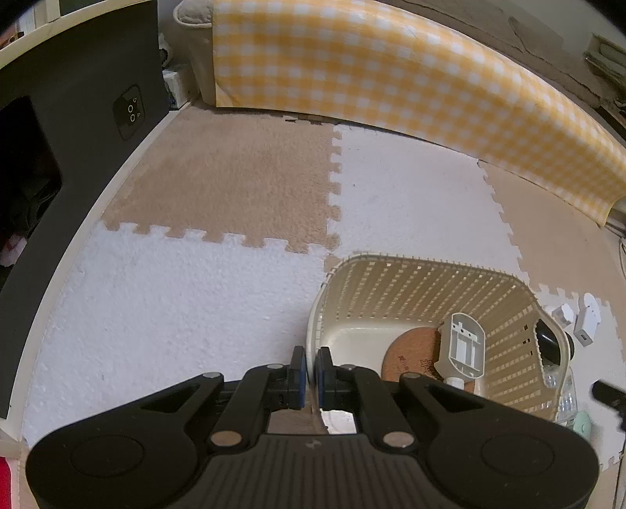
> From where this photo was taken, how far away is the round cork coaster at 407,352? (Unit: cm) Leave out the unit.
25.3
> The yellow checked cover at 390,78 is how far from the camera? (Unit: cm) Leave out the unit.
36.2
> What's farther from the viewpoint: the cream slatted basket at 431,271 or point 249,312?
point 249,312
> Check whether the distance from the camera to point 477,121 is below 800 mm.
Yes.
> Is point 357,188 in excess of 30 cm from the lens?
Yes.
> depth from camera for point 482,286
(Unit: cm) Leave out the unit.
22.5
